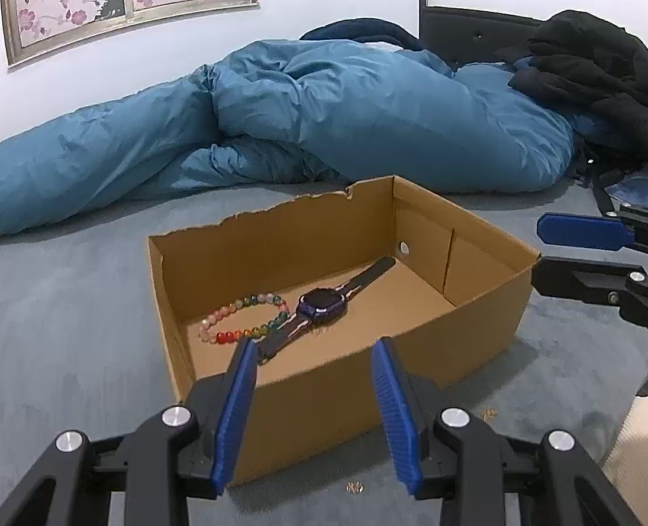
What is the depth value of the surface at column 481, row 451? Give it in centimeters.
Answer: 6.3
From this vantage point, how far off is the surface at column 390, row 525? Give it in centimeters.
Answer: 19.9
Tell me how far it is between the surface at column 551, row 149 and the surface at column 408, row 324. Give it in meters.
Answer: 0.556
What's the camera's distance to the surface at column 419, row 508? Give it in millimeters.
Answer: 209
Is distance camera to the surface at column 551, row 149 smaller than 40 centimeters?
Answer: no
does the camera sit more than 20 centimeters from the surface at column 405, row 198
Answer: yes
